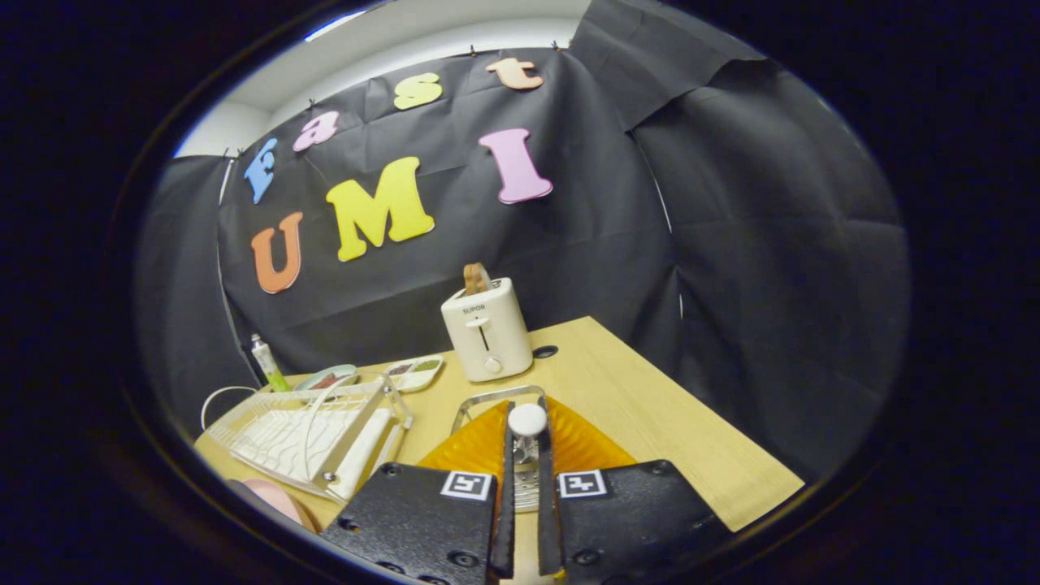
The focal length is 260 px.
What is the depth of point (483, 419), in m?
0.119
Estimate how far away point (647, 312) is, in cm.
76.6
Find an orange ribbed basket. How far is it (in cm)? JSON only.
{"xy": [581, 443], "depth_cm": 9.5}
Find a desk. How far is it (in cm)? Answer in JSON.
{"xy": [650, 406], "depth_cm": 25.2}
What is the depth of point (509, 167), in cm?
68.3
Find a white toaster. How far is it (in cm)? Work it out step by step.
Location: (487, 329)
Opposite edges: (451, 340), (522, 318)
Apparent size = √((522 − 451)² + (340 − 318)²) = 74 px
Actual size ≈ 12.2 cm
Distance = focal length × actual size ÷ apparent size = 260 × 12.2 ÷ 74 = 42.9 cm
